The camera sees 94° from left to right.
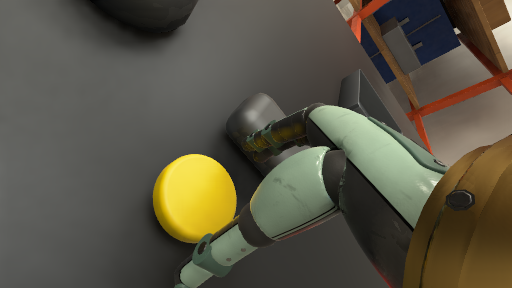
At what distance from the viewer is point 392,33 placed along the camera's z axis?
2597 millimetres

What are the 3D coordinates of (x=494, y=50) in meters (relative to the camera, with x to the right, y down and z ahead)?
(2.175, -0.853, 2.192)

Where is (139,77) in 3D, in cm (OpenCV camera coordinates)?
(-9.9, -5.6, 20.4)

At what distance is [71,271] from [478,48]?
3.907 meters

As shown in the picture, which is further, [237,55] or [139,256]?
[237,55]

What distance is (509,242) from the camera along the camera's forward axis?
0.100 ft

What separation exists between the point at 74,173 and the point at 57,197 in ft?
0.053

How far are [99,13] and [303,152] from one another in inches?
8.59

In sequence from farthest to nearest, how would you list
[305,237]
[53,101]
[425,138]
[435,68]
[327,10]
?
[435,68], [425,138], [327,10], [305,237], [53,101]

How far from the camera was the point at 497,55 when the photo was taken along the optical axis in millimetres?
2207

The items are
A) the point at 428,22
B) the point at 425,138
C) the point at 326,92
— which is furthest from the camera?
the point at 428,22

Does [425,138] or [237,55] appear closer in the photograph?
[237,55]

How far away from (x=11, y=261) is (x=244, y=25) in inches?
14.15

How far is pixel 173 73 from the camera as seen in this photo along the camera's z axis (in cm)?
23.2

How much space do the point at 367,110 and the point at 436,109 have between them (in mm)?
2621

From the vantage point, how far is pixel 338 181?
0.242ft

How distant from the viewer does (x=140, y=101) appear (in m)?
0.196

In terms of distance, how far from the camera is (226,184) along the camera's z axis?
0.180 metres

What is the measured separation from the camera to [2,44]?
0.146 meters

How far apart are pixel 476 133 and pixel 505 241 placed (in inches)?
139.82

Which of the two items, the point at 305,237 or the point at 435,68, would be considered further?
the point at 435,68

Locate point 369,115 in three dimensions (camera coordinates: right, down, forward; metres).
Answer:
(0.305, -0.077, 0.646)

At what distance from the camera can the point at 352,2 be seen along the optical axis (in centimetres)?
231.6
